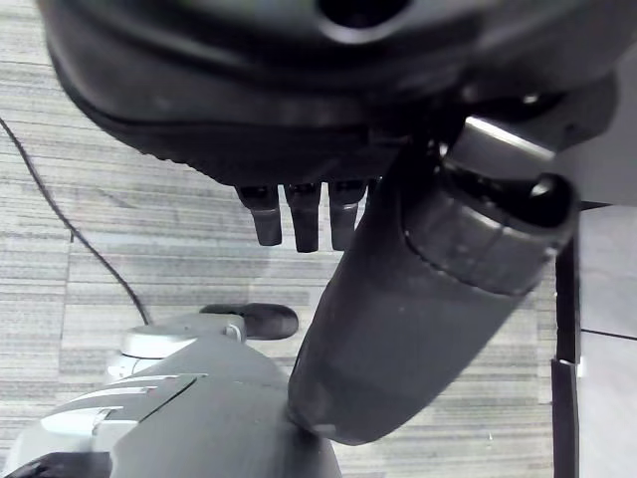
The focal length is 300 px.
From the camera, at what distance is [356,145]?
0.198 ft

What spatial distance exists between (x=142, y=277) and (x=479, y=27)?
0.63 metres

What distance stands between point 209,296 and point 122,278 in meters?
0.15

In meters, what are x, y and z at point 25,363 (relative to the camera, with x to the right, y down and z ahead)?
(-0.525, 0.195, 0.501)

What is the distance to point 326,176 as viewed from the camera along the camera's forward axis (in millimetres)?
92

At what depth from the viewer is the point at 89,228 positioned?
1.746 feet

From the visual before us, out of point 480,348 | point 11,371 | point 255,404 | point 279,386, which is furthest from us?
point 11,371

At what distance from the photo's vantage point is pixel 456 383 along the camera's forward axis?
0.65m

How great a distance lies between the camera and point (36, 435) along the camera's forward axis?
9.4 centimetres

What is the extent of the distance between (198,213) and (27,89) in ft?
1.22

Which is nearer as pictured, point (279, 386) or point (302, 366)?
point (302, 366)

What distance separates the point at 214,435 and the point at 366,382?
0.07m

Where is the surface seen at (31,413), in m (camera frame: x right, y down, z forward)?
(-0.513, 0.279, 0.495)

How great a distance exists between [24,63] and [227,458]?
79.4cm

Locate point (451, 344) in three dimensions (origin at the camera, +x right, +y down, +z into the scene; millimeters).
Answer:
(24, 19, 61)

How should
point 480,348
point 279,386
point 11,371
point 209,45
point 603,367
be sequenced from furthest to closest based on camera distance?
point 603,367, point 11,371, point 279,386, point 480,348, point 209,45

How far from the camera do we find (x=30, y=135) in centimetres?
52.3

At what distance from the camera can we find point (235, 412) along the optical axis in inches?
4.70

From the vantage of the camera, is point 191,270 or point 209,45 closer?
point 209,45

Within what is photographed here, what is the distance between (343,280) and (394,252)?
18 mm

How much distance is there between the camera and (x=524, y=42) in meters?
0.04

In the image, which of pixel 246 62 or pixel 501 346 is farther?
pixel 501 346

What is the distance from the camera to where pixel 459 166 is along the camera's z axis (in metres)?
0.05
